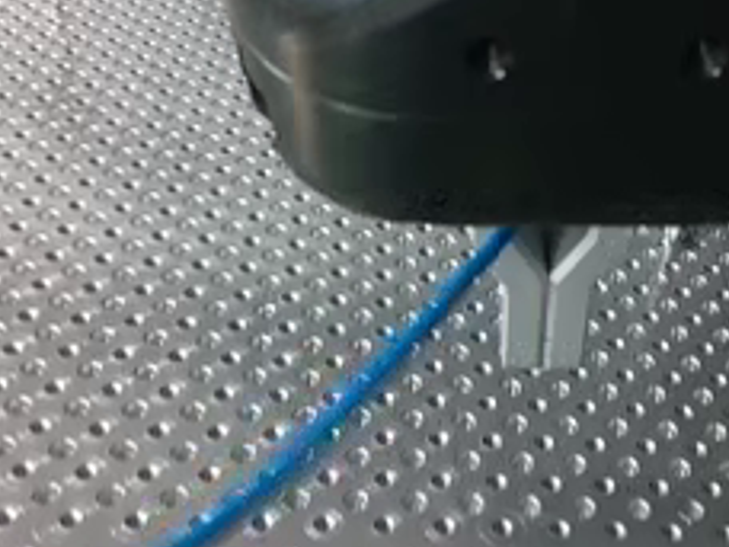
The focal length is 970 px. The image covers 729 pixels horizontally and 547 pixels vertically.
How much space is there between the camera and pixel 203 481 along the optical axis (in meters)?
0.34

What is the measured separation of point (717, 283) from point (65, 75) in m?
0.37

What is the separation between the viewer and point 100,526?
0.32 meters

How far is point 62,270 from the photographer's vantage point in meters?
0.43

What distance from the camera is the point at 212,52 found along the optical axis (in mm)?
610

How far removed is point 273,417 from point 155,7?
0.38 m

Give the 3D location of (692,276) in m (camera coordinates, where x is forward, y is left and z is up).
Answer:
(0.452, -0.157, -0.001)

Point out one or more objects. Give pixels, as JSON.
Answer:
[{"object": "blue cable", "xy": [308, 436]}]

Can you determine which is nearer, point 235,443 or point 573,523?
point 573,523

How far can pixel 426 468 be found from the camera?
0.34 meters

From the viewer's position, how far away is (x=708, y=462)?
355 millimetres

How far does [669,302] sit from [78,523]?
0.27m

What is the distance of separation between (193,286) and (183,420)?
0.08 meters

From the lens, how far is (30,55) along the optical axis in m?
0.59

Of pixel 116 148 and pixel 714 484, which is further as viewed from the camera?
pixel 116 148

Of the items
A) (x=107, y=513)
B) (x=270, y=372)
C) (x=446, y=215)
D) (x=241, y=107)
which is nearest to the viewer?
(x=446, y=215)

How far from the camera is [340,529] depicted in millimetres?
322

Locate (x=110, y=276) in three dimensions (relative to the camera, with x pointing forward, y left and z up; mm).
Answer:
(425, 106, -2)
